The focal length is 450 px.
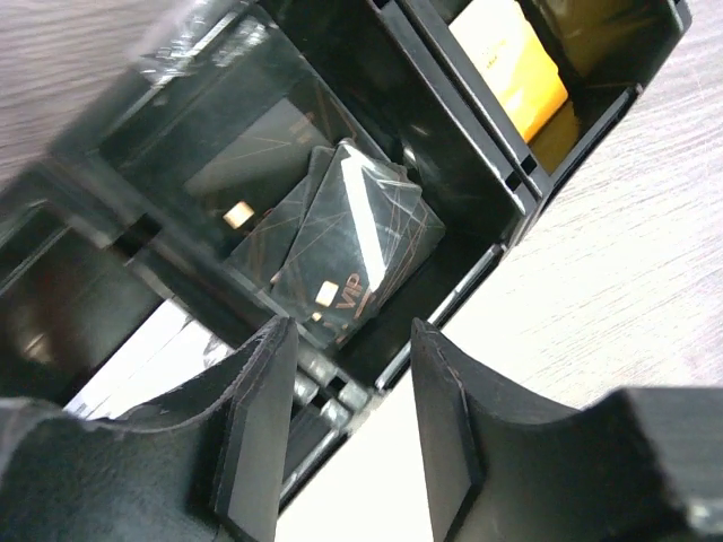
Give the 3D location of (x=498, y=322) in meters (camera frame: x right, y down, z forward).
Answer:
(0.092, 0.033, 0.299)

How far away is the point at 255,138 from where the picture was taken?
0.217 metres

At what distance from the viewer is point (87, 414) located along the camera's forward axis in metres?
0.205

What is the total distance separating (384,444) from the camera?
282 mm

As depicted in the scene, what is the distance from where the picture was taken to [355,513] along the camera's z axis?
28.3 cm

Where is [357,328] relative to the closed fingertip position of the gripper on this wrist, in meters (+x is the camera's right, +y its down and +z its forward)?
(0.000, 0.012, 0.099)

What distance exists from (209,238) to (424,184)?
116 mm

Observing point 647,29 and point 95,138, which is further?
point 647,29

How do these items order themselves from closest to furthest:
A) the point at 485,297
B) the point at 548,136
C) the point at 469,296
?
1. the point at 469,296
2. the point at 548,136
3. the point at 485,297

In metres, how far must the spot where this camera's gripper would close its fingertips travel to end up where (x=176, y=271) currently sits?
0.061

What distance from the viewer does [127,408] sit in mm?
211

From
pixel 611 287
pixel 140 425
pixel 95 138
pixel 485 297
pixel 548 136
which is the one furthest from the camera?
pixel 611 287

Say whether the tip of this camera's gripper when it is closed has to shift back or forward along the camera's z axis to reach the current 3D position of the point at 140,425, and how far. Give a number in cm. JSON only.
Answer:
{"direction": "back", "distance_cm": 8.8}

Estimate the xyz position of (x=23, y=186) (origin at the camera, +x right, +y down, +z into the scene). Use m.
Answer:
(-0.099, -0.025, 0.128)

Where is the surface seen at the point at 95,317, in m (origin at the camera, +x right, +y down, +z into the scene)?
(-0.125, 0.021, 0.206)

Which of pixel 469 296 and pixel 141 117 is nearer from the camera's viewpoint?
pixel 141 117

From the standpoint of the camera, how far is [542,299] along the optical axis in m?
0.310

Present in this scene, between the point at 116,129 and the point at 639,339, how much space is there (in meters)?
0.383

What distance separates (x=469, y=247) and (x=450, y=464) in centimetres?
16.8

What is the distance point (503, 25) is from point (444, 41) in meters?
0.109

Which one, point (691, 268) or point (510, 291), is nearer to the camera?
point (510, 291)

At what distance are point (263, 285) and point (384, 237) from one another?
0.232 feet

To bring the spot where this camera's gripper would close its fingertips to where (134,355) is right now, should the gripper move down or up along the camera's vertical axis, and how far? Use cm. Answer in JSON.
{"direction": "down", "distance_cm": 2.0}

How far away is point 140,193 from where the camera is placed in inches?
5.53

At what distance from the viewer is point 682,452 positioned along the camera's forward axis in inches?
1.24

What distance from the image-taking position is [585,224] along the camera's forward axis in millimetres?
312
